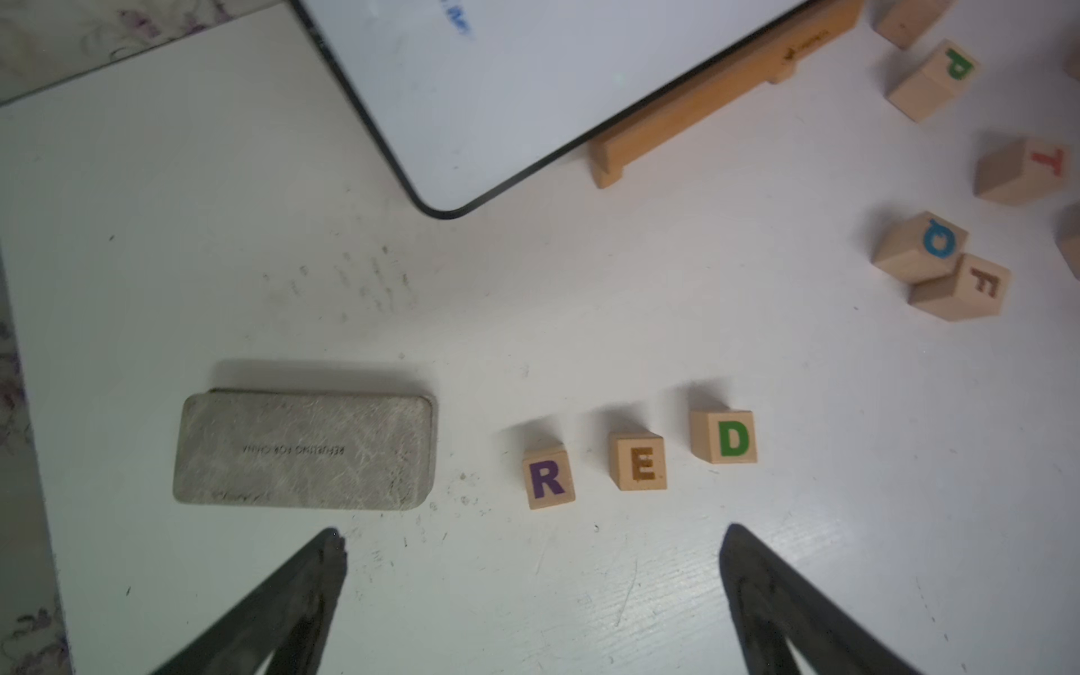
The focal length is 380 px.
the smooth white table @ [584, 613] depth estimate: 25.3 centimeters
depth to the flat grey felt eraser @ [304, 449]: 24.0 centimeters
